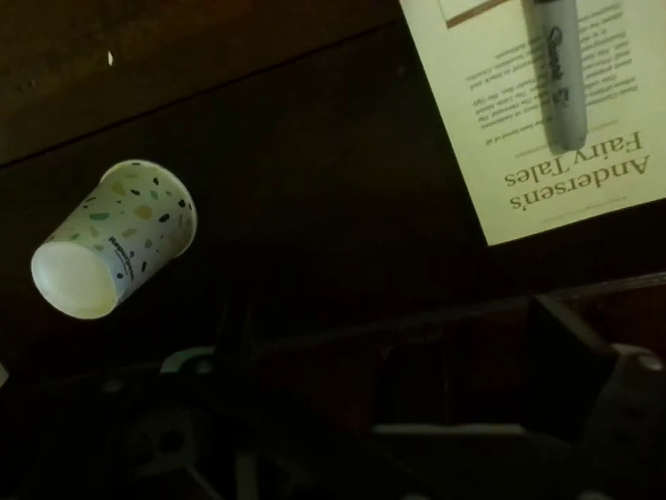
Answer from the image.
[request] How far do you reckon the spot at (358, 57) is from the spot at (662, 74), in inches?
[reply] 7.1
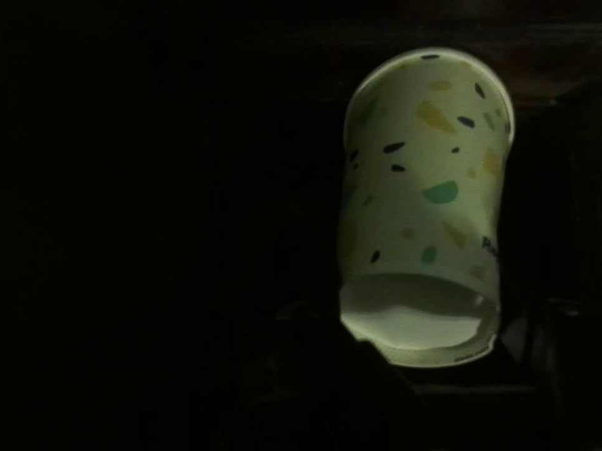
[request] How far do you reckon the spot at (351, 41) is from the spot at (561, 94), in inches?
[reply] 3.9
